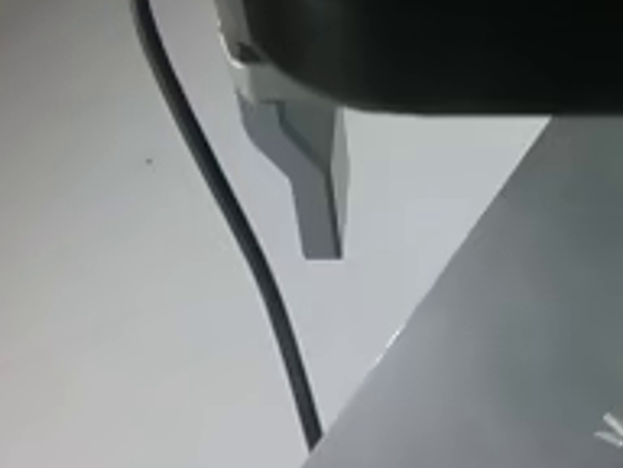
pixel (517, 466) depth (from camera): 0.175 m
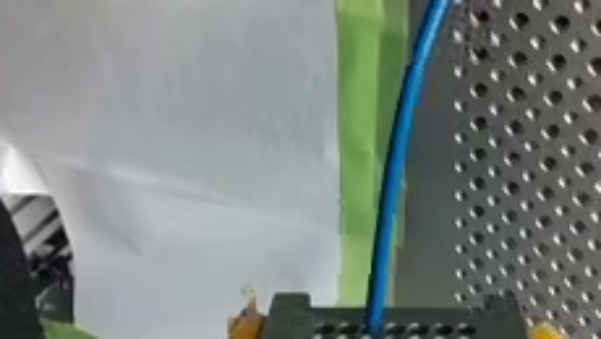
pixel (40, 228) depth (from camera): 0.701 m
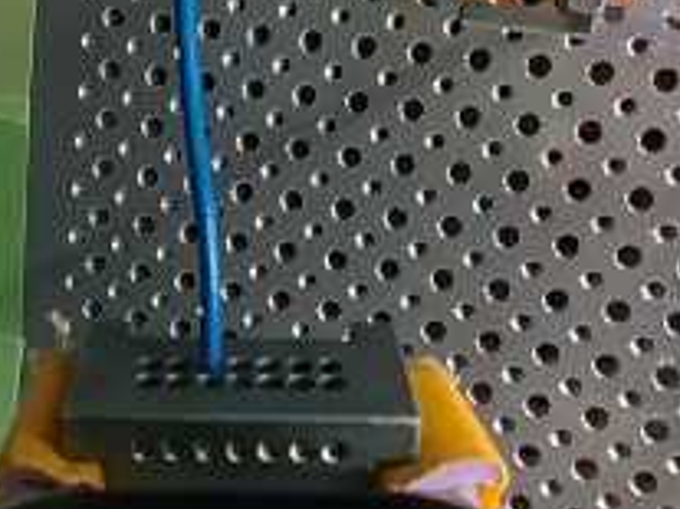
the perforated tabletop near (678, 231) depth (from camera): 0.350 m
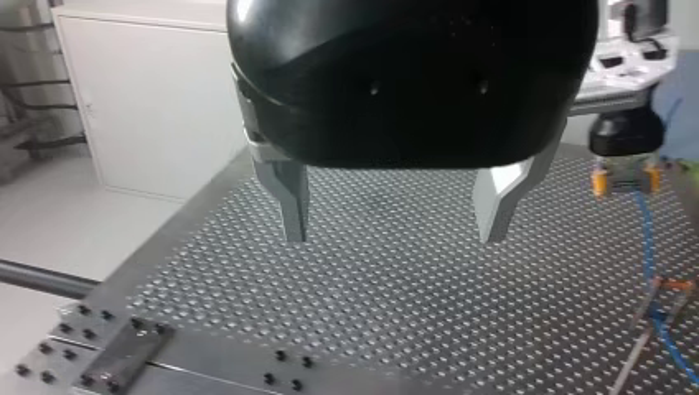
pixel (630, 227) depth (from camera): 0.772 m
